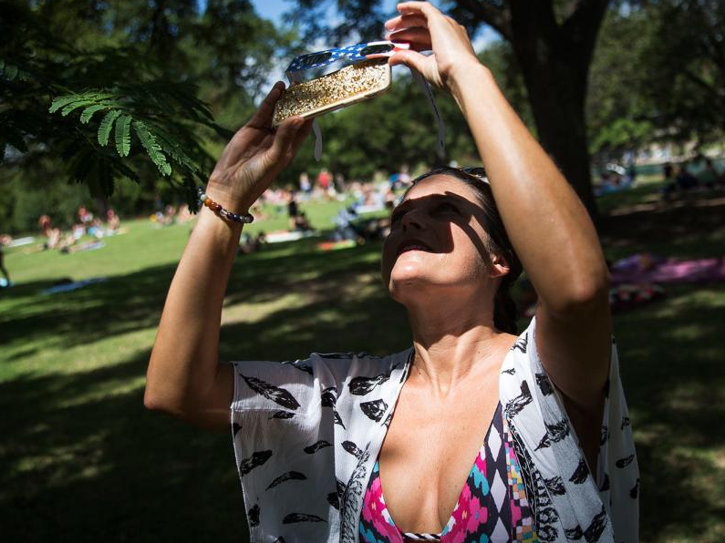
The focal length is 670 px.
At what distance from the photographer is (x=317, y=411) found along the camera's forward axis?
209 centimetres

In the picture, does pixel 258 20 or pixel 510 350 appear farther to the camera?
pixel 258 20

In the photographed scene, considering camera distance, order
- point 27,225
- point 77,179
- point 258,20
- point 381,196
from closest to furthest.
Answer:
point 77,179 → point 258,20 → point 381,196 → point 27,225

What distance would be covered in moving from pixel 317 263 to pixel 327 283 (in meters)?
3.20

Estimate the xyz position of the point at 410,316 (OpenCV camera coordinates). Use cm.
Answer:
(15, 14, 206)

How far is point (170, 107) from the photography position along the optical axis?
2.71 m

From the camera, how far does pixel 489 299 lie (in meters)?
2.05

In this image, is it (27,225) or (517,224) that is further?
(27,225)

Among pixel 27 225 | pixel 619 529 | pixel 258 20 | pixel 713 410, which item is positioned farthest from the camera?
pixel 27 225

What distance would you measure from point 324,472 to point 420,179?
97cm

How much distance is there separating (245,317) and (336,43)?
7458 millimetres

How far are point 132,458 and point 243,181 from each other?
188 inches

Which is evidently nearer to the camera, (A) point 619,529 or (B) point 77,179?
(A) point 619,529

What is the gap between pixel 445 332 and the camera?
2.01 meters

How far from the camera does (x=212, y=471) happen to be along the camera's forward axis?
18.1 feet

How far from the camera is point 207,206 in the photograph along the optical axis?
1.91 meters

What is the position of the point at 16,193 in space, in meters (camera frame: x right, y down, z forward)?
(-31.64, -7.14, 60.77)

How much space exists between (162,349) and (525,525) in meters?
1.08

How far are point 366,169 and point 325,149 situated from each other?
14.9 feet

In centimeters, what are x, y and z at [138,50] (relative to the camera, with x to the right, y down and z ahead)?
(-125, -123, 371)

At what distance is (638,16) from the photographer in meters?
32.1

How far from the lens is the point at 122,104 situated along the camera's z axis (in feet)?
7.71

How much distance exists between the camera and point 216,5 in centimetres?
1028
